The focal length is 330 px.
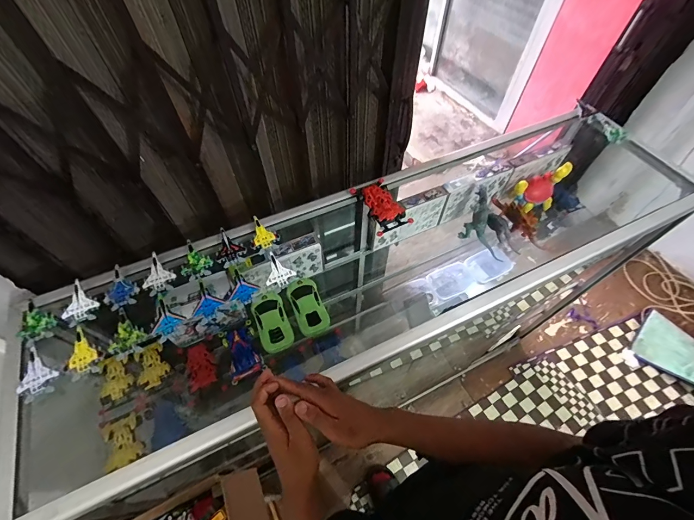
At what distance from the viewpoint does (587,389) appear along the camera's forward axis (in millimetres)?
1602

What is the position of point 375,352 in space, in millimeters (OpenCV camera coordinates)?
(52, 170, 600)

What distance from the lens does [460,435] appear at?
1.473ft

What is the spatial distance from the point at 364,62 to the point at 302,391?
2.626 feet

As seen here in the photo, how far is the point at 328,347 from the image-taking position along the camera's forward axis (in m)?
0.807

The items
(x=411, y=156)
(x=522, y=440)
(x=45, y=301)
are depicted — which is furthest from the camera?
(x=411, y=156)

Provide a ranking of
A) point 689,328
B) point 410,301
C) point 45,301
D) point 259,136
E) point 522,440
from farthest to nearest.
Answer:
point 689,328, point 410,301, point 259,136, point 45,301, point 522,440

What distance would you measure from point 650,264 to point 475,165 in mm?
1326

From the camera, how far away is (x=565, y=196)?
3.479 ft

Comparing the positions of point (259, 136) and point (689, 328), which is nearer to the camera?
point (259, 136)

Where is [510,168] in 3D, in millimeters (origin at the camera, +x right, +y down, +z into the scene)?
(500, -278, 996)

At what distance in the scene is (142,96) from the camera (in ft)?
2.154

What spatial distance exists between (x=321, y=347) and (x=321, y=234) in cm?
79.0

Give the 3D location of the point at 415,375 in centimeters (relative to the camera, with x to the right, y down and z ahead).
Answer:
(33.3, 55.8, 158.4)

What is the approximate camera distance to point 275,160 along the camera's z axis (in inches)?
38.74

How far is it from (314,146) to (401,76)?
0.325 m

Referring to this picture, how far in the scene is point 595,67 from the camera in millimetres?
2065

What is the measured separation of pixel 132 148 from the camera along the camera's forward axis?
701 mm

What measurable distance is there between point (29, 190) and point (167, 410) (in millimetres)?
564

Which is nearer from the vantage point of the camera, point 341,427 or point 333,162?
point 341,427

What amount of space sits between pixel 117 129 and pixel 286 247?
1.397 feet

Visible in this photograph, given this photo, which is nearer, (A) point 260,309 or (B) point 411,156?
(A) point 260,309

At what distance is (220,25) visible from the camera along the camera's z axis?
57.9cm
